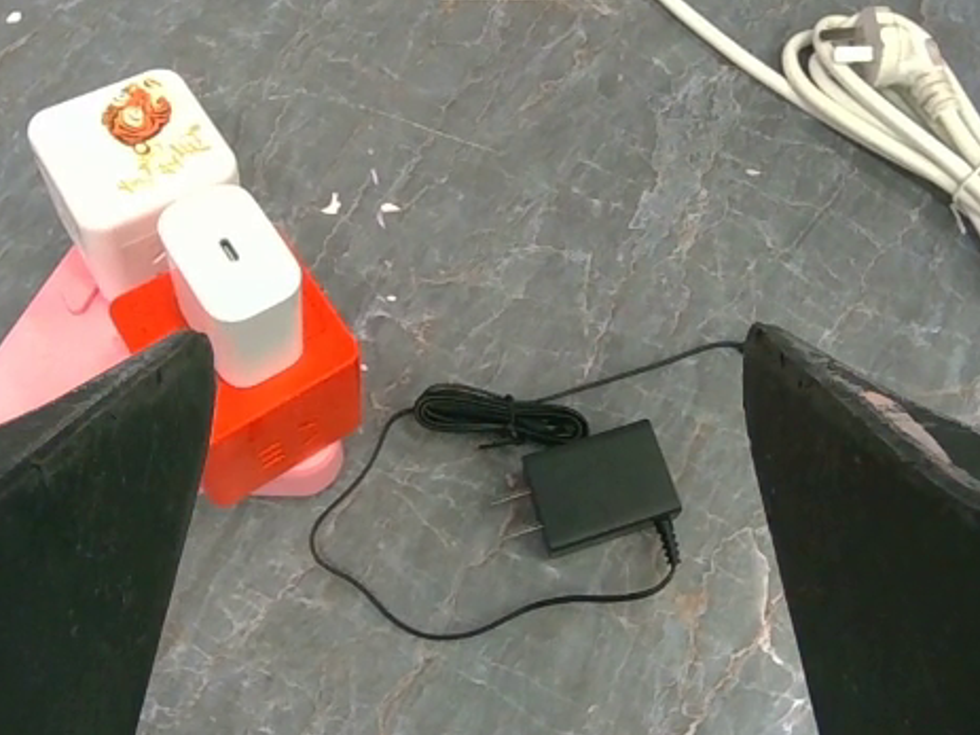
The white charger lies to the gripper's left.
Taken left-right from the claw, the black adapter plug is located 43 millimeters to the right.
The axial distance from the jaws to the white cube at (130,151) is 140 millimeters.
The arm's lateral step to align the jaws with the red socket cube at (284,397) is 58 millimeters to the left.
